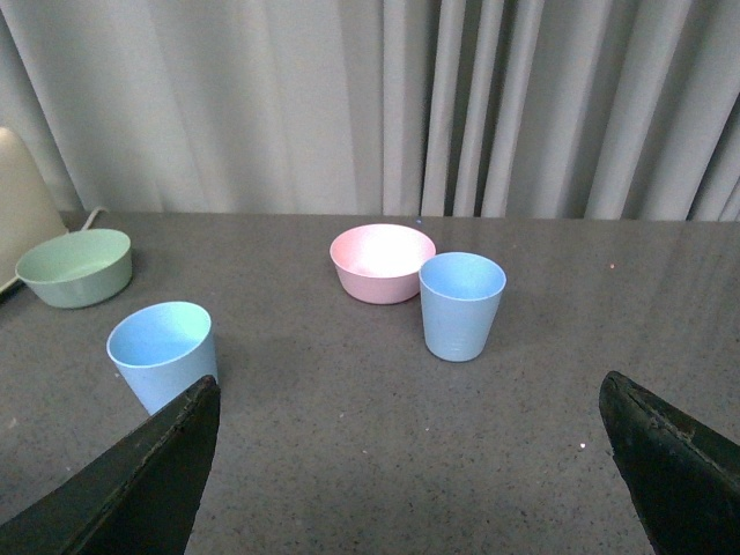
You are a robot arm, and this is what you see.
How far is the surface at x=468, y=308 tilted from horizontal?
83°.
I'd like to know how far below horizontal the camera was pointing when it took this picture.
33°.
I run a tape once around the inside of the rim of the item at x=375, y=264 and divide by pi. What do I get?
4.4 inches.
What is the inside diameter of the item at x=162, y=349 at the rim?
2.8 inches.
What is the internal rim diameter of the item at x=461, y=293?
2.9 inches.
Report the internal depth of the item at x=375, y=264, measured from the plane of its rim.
1.6 inches.
